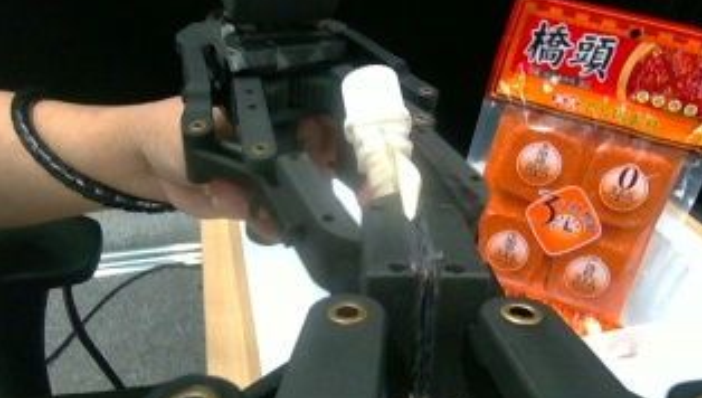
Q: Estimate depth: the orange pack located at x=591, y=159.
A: 39.0 cm
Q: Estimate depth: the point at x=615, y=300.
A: 40.7 cm
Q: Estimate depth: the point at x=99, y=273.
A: 139.2 cm
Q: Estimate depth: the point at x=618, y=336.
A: 36.4 cm
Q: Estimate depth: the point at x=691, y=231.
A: 55.6 cm
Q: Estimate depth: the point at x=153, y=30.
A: 103.2 cm
